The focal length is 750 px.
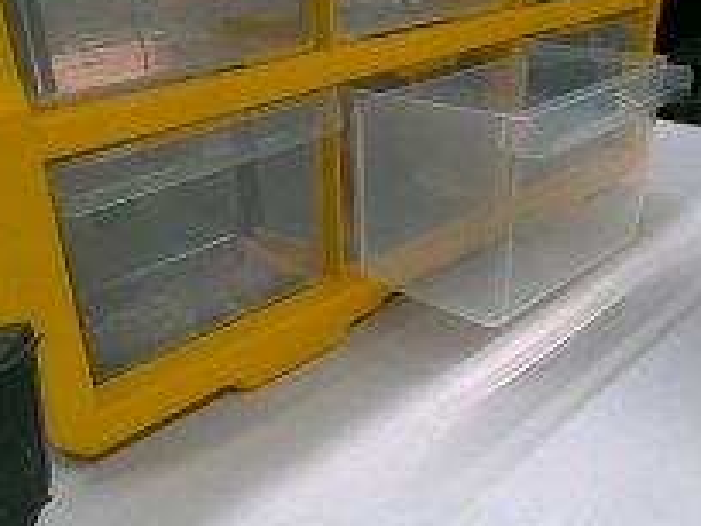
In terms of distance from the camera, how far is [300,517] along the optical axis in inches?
9.13

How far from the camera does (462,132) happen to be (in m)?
0.253

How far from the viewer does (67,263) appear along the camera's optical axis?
22.4 cm

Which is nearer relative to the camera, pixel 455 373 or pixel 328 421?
pixel 328 421

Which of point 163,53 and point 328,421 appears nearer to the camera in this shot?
point 163,53

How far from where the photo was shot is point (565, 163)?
0.264 m

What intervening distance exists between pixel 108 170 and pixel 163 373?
0.258 ft

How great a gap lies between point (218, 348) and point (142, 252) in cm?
4.8

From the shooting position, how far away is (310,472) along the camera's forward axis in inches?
9.86

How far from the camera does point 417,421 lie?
0.276 meters

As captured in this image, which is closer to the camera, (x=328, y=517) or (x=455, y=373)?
(x=328, y=517)

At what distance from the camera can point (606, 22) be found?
16.46 inches

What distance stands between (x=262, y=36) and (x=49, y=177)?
0.093 metres

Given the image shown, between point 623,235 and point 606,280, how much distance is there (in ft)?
0.175

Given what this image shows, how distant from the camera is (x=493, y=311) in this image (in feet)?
0.890

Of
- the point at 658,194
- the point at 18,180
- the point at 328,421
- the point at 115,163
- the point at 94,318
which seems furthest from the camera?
the point at 658,194

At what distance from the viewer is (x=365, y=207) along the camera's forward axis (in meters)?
0.301

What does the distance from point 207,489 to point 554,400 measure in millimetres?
134

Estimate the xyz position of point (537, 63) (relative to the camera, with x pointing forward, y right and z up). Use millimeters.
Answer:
(352, 85, 91)

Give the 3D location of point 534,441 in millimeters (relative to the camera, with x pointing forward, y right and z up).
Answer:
(265, 65, -64)

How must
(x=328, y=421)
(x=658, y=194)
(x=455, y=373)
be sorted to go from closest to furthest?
(x=328, y=421) → (x=455, y=373) → (x=658, y=194)

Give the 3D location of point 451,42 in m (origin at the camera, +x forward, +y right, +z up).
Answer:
(0.330, 0.043, 0.094)

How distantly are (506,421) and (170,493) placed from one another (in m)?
0.123
